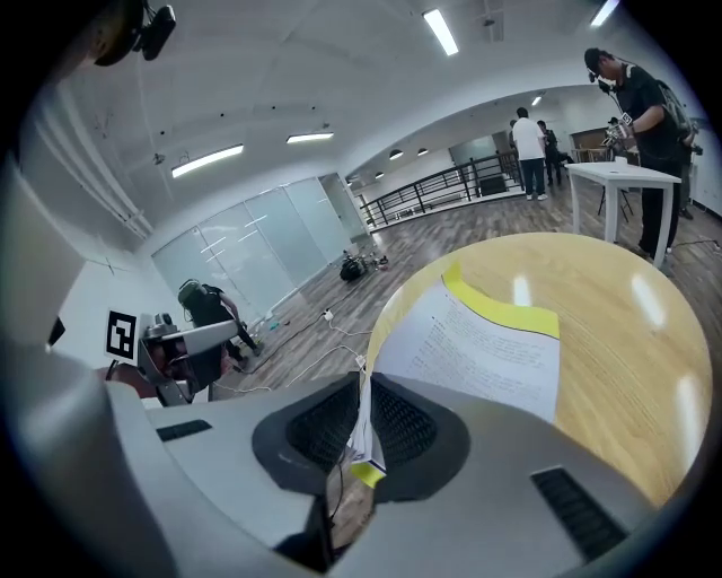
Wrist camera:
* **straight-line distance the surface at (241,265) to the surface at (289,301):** 126 centimetres
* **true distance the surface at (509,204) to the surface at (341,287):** 350 centimetres
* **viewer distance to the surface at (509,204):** 246 centimetres
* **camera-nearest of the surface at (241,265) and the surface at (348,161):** the surface at (241,265)
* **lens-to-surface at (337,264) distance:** 411 centimetres
